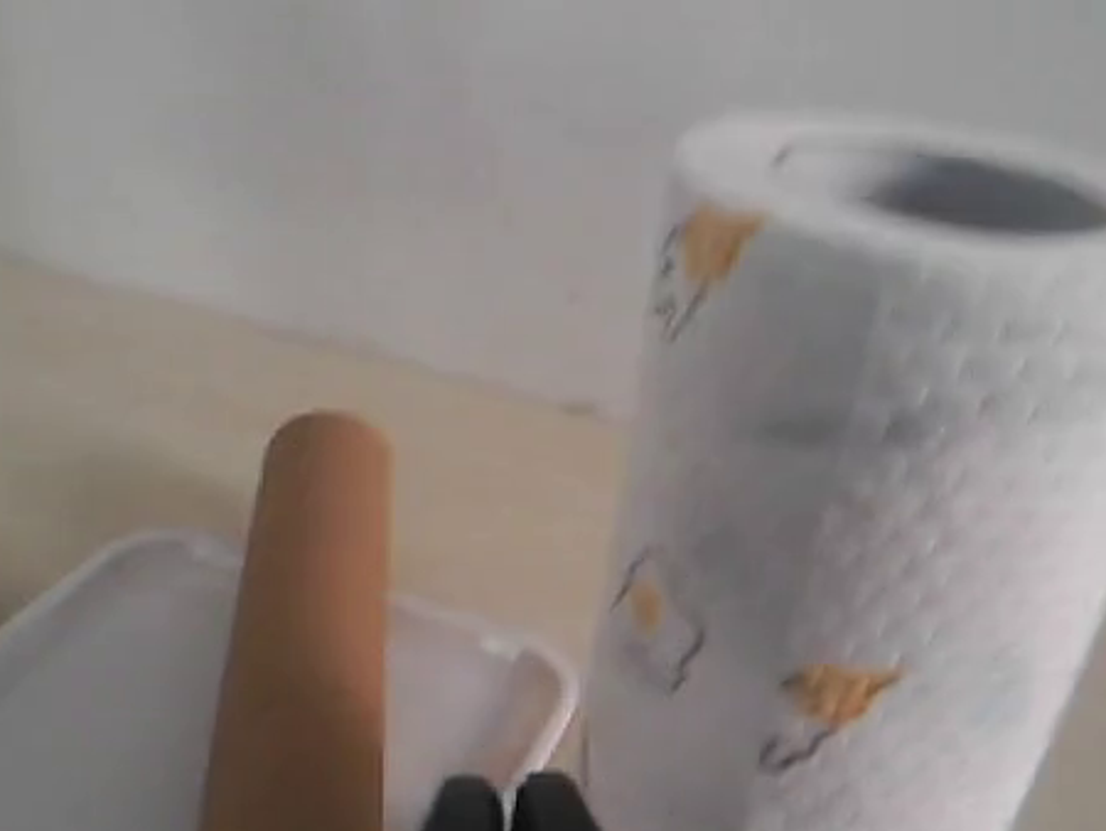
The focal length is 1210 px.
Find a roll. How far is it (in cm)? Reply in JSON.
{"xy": [930, 350], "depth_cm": 15.2}
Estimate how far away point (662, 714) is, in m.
0.201
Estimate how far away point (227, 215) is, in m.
0.660
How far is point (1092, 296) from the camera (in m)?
0.148
